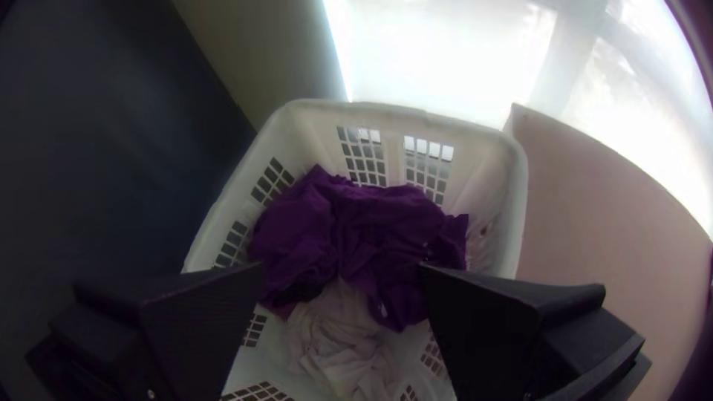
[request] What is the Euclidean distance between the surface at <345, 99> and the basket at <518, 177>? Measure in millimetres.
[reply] 580
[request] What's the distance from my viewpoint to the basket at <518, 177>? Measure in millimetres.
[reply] 264
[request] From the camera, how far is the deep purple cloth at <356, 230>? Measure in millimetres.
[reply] 427
